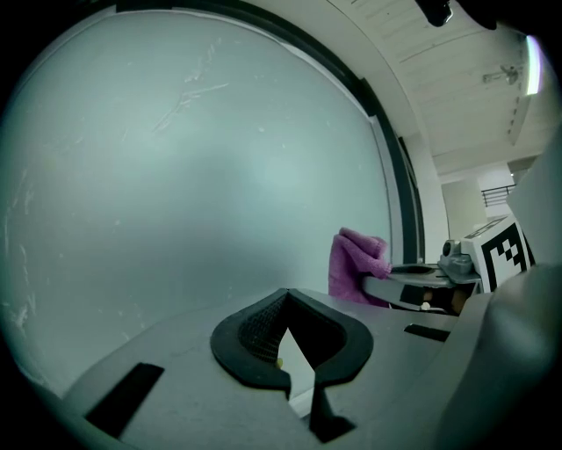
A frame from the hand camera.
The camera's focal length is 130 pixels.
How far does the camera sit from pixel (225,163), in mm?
167
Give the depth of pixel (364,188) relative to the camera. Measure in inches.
15.6
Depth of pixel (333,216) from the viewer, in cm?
28.1
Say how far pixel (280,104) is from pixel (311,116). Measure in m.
0.096
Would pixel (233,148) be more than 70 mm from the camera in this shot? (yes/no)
Yes
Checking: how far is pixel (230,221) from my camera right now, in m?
0.167
